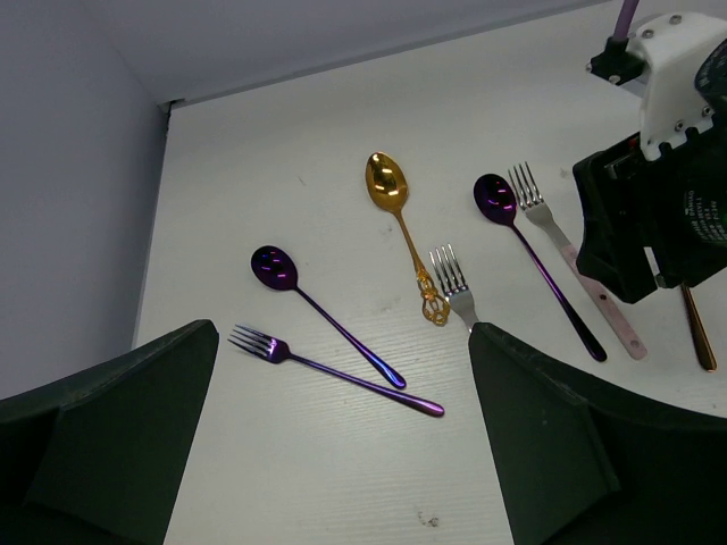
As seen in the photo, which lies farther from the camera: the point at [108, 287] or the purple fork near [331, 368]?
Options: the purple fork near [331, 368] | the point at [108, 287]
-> the point at [108, 287]
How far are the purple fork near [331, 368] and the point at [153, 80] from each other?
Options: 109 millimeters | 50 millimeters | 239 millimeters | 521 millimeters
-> 521 millimeters
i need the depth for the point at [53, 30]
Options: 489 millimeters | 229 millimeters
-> 489 millimeters
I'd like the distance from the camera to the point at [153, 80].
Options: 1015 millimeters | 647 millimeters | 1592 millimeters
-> 647 millimeters
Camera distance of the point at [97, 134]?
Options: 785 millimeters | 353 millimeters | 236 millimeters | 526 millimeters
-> 526 millimeters
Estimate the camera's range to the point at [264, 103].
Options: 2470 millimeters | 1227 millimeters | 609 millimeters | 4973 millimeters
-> 609 millimeters
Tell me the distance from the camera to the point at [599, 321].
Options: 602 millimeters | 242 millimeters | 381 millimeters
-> 381 millimeters
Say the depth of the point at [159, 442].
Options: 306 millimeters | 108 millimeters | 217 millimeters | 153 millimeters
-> 108 millimeters
